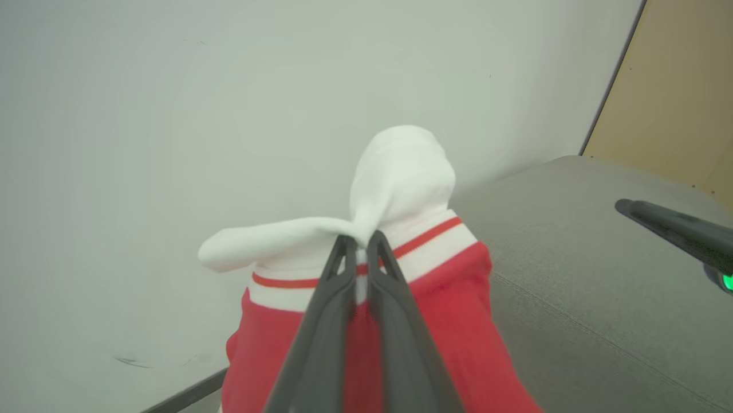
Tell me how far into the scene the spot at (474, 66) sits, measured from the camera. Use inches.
24.9 inches

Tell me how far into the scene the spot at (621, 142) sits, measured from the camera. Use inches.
51.7 inches

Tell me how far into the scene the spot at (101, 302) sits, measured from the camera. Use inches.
13.7 inches

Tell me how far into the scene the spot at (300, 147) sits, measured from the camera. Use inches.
17.5 inches

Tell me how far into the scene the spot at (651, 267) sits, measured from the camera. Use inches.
16.1 inches

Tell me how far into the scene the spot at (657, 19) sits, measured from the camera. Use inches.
43.5 inches

